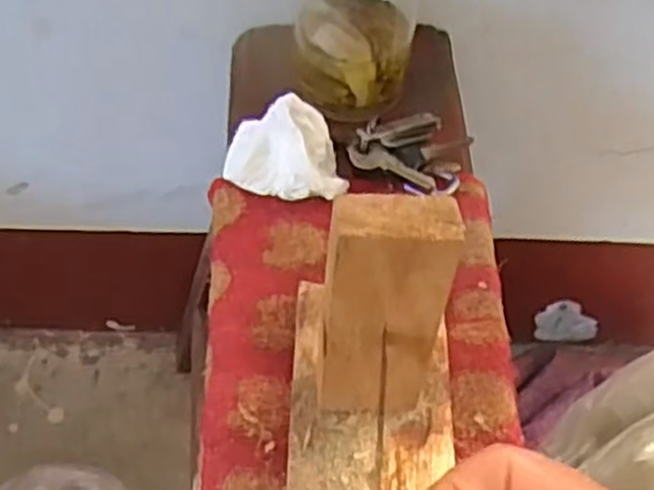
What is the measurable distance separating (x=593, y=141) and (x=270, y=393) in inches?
15.28

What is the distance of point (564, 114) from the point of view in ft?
2.06

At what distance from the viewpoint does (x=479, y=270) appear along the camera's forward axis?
42.5 centimetres

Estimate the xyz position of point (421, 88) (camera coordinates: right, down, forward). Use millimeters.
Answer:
(59, -98, 512)

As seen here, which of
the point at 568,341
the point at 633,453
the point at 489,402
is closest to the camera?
the point at 489,402

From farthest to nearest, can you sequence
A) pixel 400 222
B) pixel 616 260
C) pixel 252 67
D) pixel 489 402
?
1. pixel 616 260
2. pixel 252 67
3. pixel 489 402
4. pixel 400 222

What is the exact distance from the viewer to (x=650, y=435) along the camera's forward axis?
634mm

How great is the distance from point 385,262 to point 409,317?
3.6 cm

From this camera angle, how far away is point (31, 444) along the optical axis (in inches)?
31.86

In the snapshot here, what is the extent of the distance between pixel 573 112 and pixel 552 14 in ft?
0.32

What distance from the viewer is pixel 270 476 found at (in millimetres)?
359

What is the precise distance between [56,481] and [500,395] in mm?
451

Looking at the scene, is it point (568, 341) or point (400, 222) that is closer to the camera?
point (400, 222)

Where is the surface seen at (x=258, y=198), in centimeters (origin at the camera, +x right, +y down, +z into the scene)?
(-3.8, -2.5, 44.6)

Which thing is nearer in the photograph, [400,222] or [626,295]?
[400,222]

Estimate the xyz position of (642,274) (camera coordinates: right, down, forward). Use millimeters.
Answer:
(310, 29, 819)

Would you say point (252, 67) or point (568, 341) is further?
point (568, 341)

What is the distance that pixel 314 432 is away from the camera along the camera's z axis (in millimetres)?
352

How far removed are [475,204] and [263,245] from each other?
119mm

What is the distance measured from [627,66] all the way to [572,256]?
0.812 feet

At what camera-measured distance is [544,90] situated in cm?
60.5

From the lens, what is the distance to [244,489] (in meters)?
0.35

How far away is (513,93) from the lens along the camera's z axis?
0.60m
